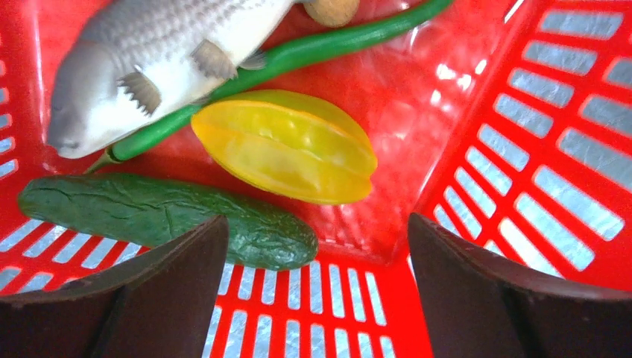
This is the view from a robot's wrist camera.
Coming at the cucumber located at x=164, y=216 from the side opposite the gripper: is that from the left or right in the image?
left
If the image centre were the origin and the x-axis pointed right, would the red basket located at x=522, y=149's x value be positive or negative?
positive
Turning the photo upside down by flipping it top to bottom, on which side would the red basket located at x=522, y=149 appear, left or right?
right
